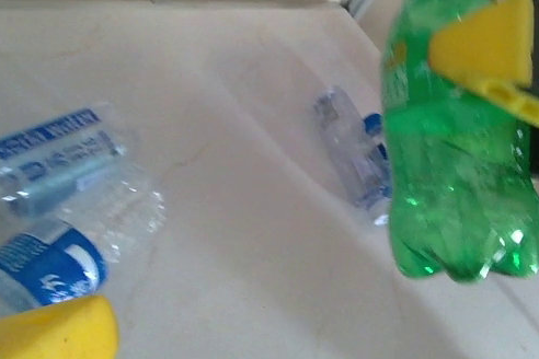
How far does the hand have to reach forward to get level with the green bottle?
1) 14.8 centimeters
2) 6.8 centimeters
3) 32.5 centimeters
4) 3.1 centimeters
2

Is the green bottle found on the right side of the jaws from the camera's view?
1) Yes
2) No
1

